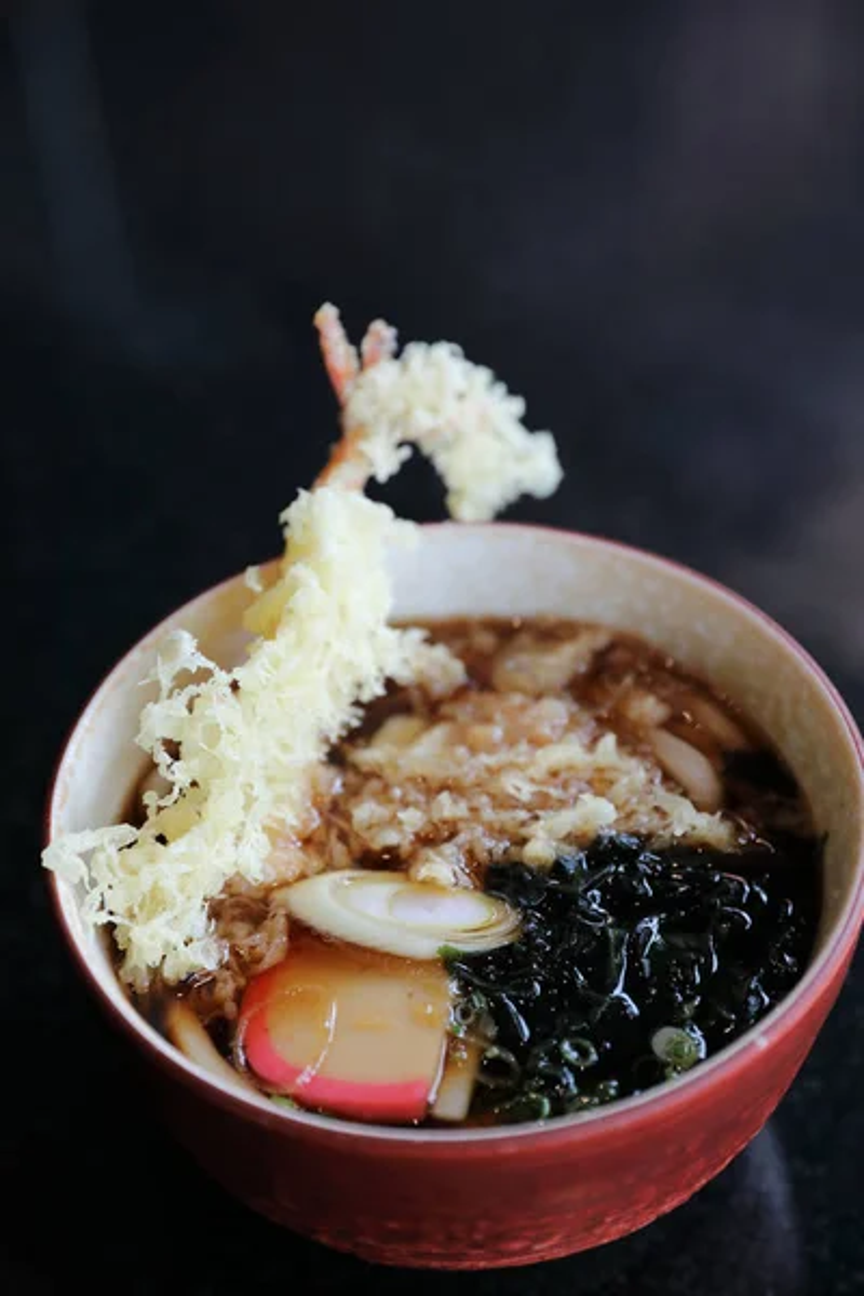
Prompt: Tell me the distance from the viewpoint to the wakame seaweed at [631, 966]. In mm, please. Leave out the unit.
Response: 404

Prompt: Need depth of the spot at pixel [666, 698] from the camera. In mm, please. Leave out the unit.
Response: 465

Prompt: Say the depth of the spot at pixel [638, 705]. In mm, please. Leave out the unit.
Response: 462

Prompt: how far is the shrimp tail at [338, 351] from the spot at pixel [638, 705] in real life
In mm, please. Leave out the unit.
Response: 95

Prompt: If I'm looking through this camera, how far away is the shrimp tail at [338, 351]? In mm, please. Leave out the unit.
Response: 459

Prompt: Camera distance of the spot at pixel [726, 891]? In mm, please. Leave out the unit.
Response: 418

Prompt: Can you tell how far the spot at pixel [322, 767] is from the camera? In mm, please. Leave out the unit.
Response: 448

